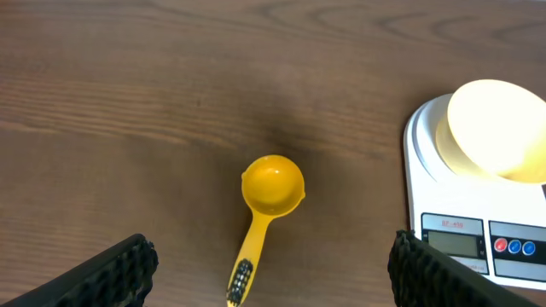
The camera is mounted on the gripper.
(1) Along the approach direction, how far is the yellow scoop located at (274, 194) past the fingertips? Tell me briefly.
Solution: 18.9 centimetres.
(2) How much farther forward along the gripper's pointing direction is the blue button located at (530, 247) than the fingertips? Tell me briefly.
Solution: 14.3 centimetres ahead.
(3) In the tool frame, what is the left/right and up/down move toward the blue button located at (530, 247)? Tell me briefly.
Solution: Move the gripper 26.5 centimetres right and 14.0 centimetres down.
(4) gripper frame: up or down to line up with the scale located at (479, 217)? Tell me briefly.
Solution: Move the gripper down.
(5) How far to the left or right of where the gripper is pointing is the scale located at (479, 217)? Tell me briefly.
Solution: Something like 21.8 centimetres right.
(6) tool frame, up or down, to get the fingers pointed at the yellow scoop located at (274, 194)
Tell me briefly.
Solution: It's down.
